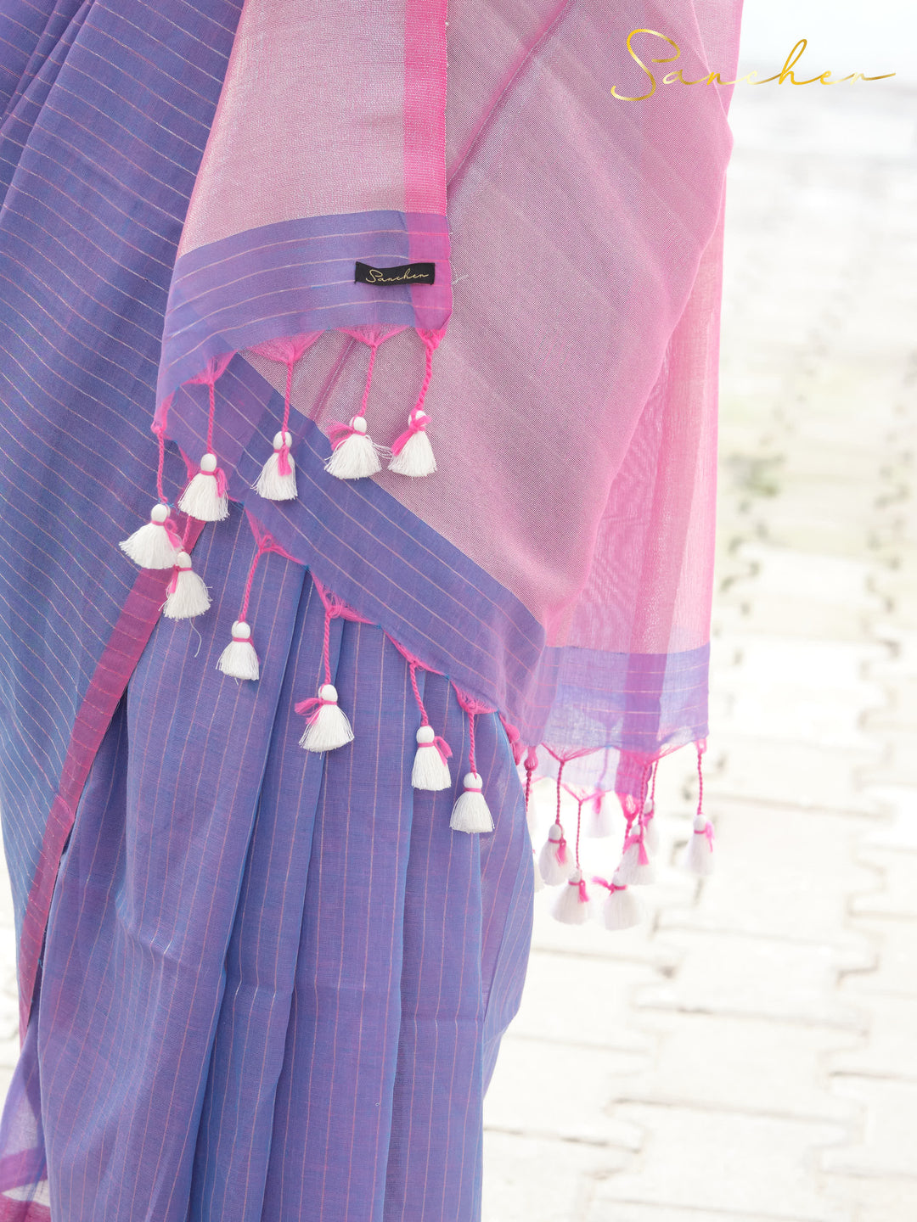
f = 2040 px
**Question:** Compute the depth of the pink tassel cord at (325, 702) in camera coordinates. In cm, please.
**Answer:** 126.3 centimetres

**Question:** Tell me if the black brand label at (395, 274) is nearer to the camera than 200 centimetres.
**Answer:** yes

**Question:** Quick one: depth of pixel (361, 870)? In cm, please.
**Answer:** 128.8 centimetres

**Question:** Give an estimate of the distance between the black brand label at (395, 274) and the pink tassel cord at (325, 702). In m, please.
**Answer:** 0.265 metres

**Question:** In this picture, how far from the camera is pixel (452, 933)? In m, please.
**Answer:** 1.311 metres

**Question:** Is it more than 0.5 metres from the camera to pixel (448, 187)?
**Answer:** yes

